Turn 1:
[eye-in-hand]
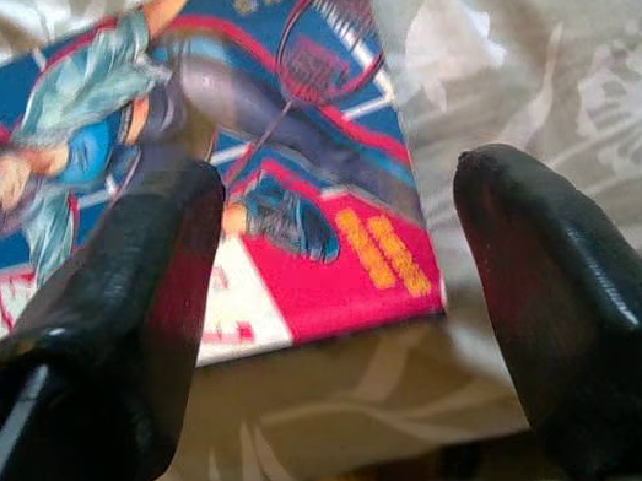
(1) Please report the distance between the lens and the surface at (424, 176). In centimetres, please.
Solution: 16.9
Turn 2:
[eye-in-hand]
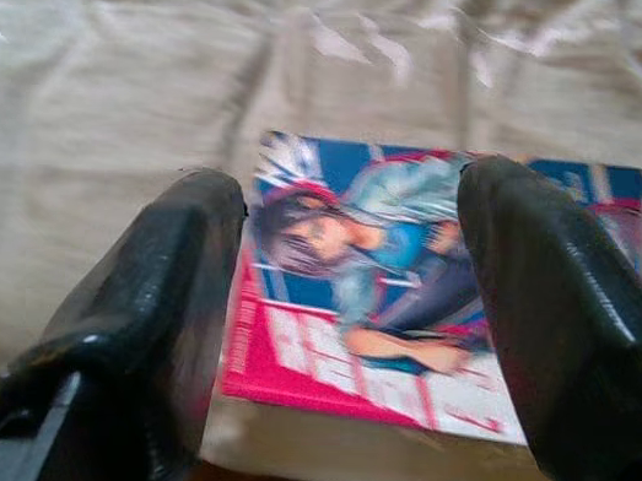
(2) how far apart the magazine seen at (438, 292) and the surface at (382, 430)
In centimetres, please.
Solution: 7.9
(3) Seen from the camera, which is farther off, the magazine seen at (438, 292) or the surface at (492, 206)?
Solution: magazine seen at (438, 292)
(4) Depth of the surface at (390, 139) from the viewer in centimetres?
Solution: 27.7
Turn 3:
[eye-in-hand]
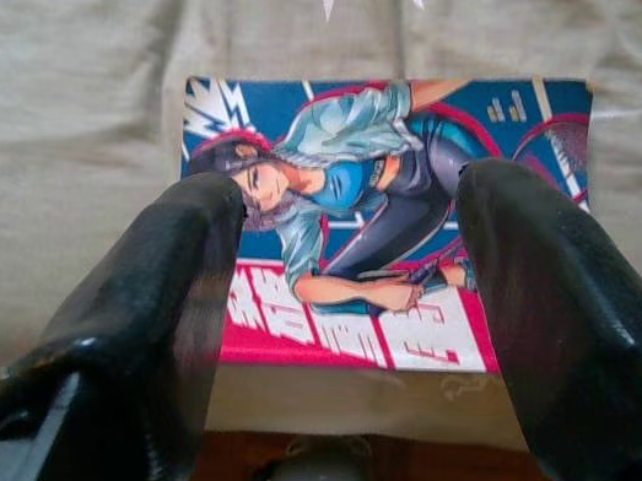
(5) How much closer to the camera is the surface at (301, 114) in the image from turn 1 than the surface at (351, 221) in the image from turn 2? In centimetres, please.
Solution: 9.1
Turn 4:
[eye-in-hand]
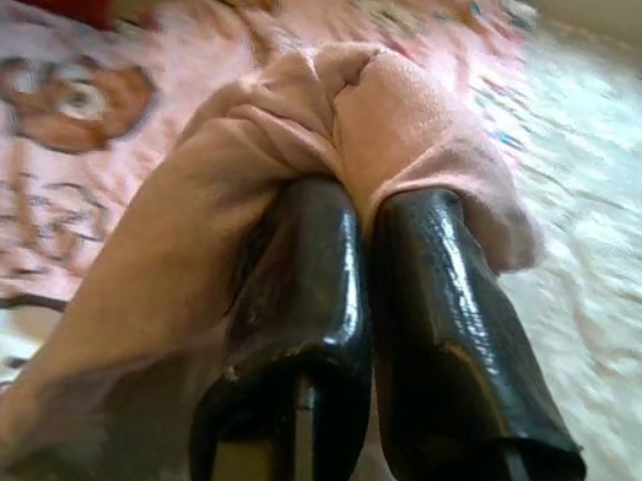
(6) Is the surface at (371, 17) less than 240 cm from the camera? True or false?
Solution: True.
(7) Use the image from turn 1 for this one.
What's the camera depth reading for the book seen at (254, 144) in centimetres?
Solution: 17.4
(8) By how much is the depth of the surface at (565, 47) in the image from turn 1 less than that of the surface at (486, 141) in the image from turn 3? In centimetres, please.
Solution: 7.6
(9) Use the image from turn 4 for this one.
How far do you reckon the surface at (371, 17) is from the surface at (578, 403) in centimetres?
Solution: 83.1
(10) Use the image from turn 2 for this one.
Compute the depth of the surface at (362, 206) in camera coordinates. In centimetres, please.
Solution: 26.4
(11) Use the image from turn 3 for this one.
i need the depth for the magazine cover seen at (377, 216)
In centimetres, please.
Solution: 24.1
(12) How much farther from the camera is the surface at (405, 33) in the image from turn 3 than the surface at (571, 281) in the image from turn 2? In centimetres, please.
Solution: 19.7
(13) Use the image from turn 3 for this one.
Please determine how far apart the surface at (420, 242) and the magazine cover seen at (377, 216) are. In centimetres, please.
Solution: 2.5
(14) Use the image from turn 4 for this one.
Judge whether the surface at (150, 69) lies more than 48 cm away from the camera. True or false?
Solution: True.
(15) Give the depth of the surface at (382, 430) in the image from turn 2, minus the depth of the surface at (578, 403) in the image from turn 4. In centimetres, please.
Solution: -21.3
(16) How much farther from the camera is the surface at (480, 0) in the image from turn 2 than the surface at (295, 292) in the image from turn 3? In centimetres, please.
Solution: 4.0
